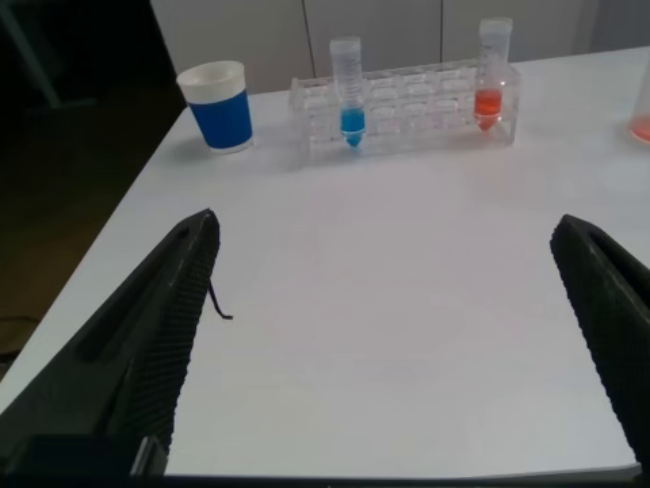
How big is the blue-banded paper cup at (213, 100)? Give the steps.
Physical size ~ 10.9 cm
Endpoints: (208, 62), (221, 152)
Size in the image = sqrt((221 - 208)**2 + (152 - 62)**2) = 91 px
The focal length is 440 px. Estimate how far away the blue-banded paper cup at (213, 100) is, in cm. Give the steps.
Distance = focal length * physical size / size in the image = 440 * 10.9 / 91 = 52.7 cm
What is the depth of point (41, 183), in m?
2.239
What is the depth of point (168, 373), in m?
0.084
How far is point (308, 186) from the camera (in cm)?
45.8
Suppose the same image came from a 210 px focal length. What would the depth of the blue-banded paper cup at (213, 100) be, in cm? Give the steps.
Distance = focal length * physical size / size in the image = 210 * 10.9 / 91 = 25.2 cm
